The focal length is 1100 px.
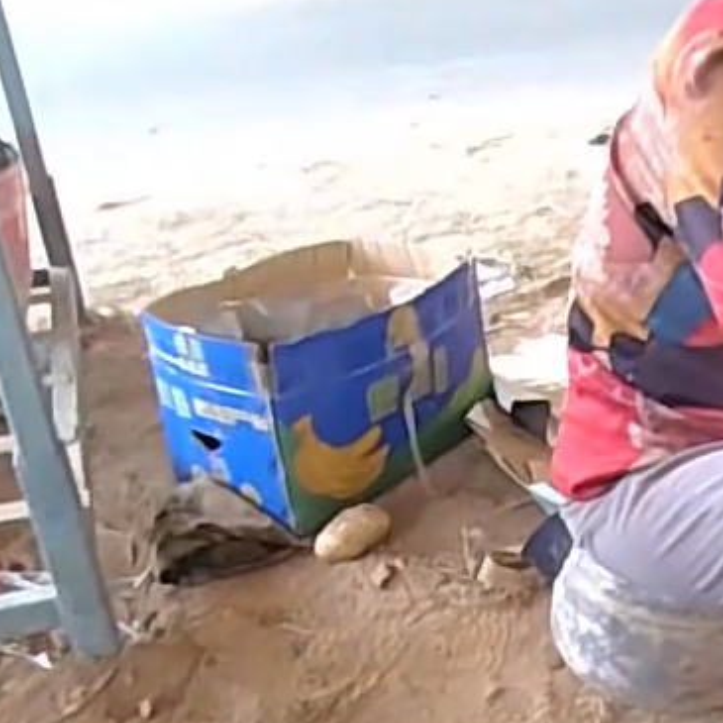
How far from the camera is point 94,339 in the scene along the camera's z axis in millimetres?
2363

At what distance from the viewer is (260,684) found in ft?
4.013

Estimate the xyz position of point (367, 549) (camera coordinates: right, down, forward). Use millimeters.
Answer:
(8, 253, 1464)

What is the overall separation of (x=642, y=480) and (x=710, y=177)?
0.270m

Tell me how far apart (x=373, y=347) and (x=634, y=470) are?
1.954 ft

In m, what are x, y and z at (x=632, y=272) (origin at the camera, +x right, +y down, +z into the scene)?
(0.228, -0.074, 0.927)

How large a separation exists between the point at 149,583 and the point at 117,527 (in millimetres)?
208

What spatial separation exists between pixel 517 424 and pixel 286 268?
0.459 meters

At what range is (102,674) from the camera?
48.55 inches

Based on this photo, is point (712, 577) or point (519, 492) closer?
point (712, 577)

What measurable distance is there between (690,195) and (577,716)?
60.0cm

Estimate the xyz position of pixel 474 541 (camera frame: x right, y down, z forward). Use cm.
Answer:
(15.2, 24.3, 146.1)

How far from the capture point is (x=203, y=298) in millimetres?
1663

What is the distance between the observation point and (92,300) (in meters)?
2.531

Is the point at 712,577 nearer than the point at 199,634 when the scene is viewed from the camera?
Yes

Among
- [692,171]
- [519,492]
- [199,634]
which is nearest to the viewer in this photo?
[692,171]

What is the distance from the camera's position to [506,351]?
6.786ft

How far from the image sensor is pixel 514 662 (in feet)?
4.095

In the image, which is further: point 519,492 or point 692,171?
point 519,492

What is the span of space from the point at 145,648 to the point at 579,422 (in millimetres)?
591

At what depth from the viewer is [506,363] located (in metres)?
1.982

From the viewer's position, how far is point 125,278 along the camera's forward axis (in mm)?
2652

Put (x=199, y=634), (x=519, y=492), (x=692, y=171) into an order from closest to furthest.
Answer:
(x=692, y=171), (x=199, y=634), (x=519, y=492)
